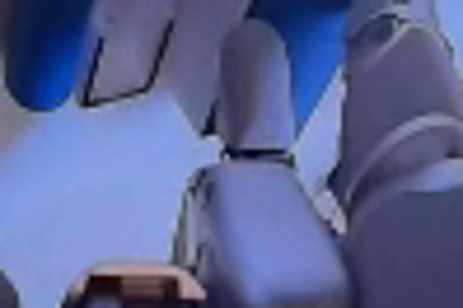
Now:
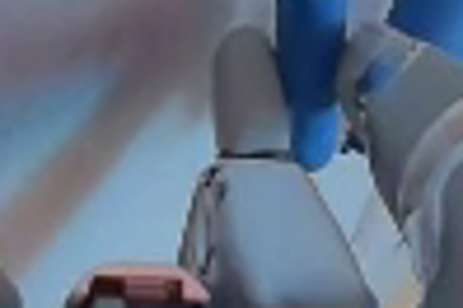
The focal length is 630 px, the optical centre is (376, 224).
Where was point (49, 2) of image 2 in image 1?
out of view
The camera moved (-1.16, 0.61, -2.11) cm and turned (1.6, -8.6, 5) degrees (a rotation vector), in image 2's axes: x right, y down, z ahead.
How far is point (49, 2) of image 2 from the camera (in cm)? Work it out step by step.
In image 1: out of view, so can't triangulate
Depth by eye ~ 10.2 cm
